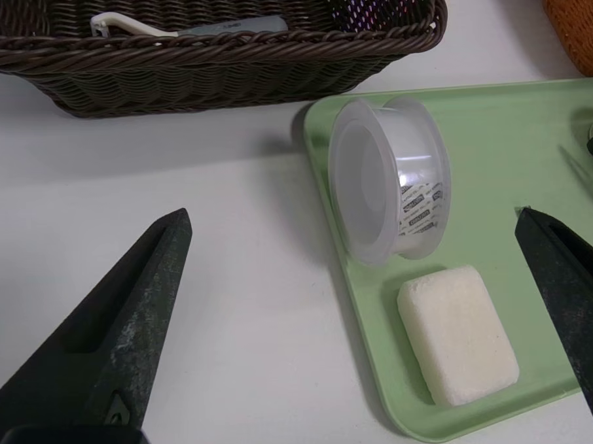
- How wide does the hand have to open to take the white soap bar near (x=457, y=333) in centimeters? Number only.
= 6.3
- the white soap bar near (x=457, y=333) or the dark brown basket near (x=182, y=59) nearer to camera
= dark brown basket
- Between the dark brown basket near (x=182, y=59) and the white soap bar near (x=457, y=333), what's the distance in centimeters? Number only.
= 23.5
